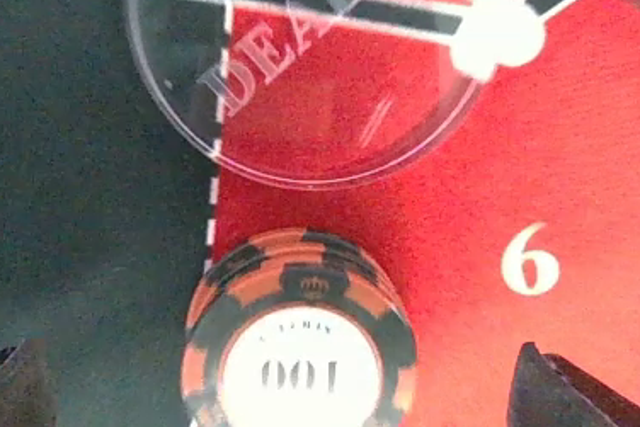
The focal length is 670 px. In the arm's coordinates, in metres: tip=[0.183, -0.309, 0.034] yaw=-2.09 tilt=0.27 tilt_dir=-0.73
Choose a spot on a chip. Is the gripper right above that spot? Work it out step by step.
Chip: at (300, 351)
Where the gripper would land: (277, 338)
Error right in the image: about 0.004 m
Error up in the image: about -0.002 m
Image right, in the arm's axes = (cos(yaw), sin(yaw)) = (cos(-2.09), sin(-2.09)) = (-0.496, -0.868)
Image up, in the arm's axes = (-sin(yaw), cos(yaw)) = (0.868, -0.496)
Move = error right * image right + error up * image up = 0.004 * (-0.496, -0.868) + (-0.002) * (0.868, -0.496) = (-0.004, -0.002) m
Goal = tip + move = (0.183, -0.309) + (-0.004, -0.002) = (0.179, -0.311) m
Distance to move = sqrt((-0.004)^2 + (-0.002)^2) = 0.004 m
Lined up (within 0.02 m)? 0.004 < 0.02, so yes
